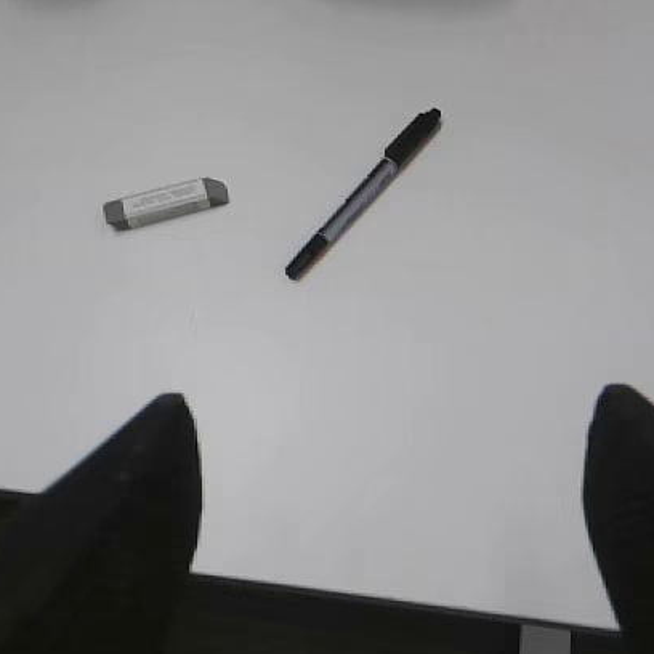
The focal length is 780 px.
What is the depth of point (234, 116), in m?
0.470
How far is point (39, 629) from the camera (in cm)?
7.0
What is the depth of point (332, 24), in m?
0.511
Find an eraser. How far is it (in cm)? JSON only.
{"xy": [133, 212], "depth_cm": 42.0}
